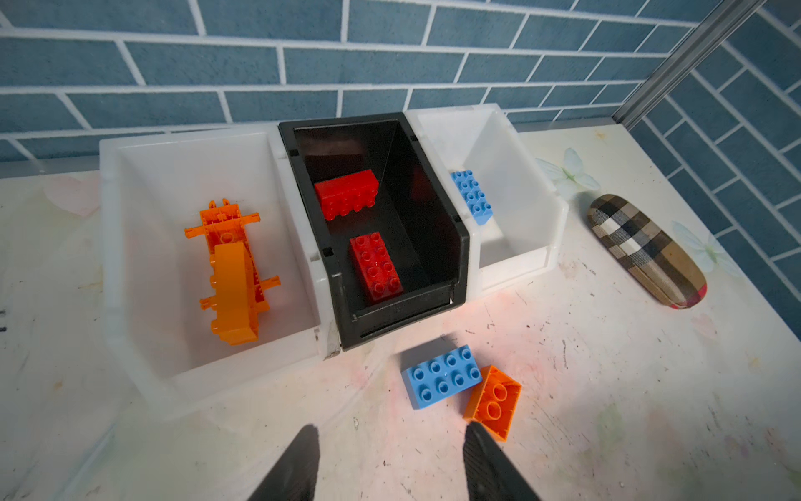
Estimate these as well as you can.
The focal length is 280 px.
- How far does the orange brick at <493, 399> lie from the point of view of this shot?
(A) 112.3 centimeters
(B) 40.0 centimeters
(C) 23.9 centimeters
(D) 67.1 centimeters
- (C) 23.9 centimeters
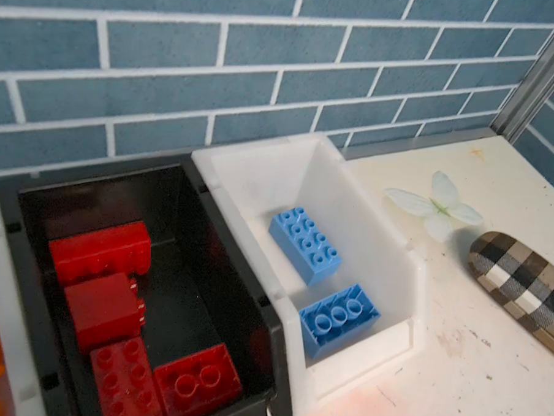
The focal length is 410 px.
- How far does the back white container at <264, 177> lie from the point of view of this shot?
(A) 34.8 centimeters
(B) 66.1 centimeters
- (A) 34.8 centimeters
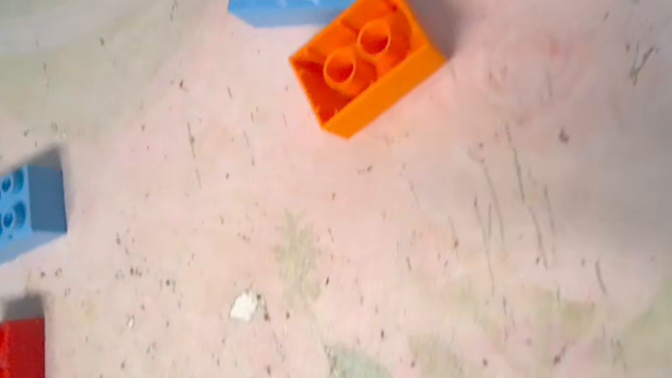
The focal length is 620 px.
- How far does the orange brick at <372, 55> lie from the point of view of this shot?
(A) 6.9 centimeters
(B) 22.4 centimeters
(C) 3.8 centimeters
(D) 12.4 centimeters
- (B) 22.4 centimeters
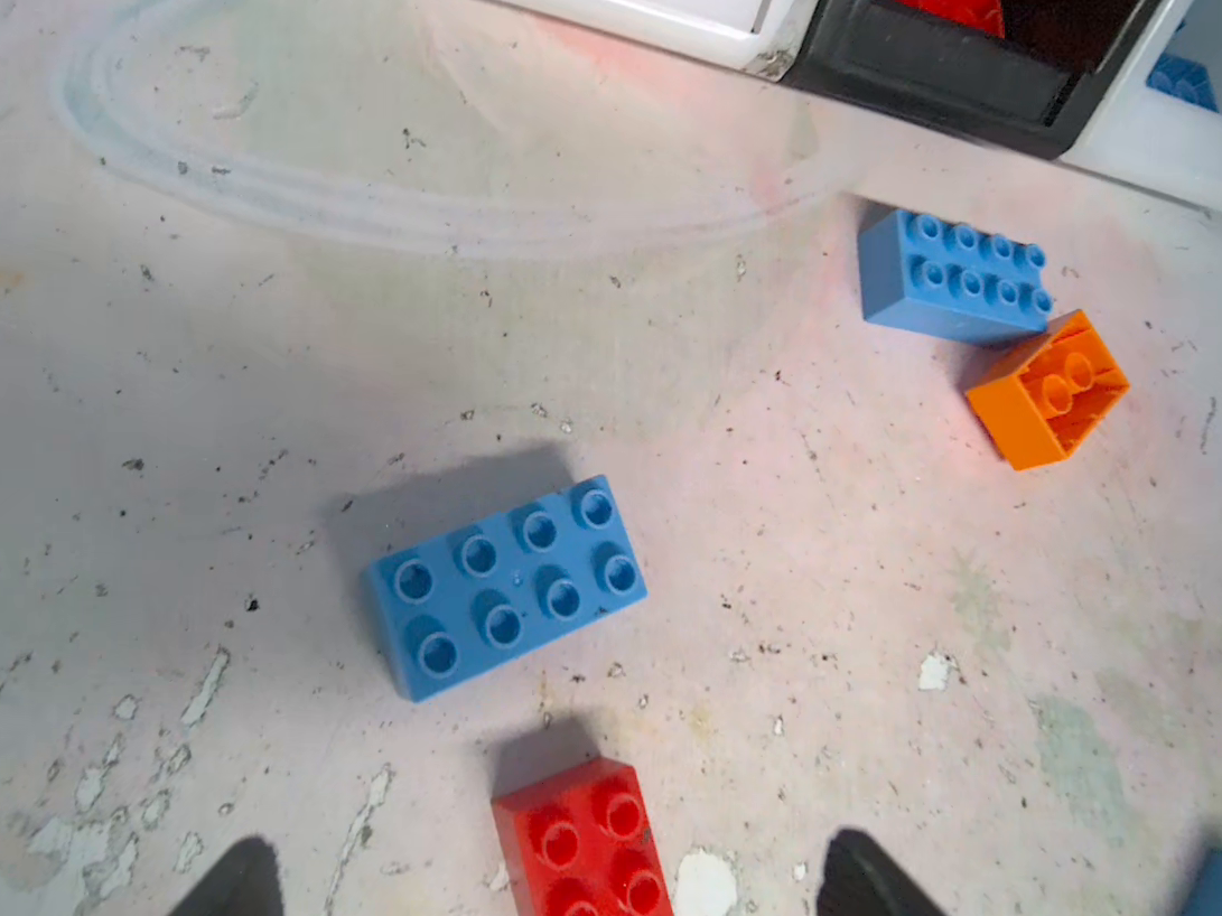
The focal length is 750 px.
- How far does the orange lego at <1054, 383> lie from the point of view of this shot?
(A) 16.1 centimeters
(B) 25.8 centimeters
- (B) 25.8 centimeters
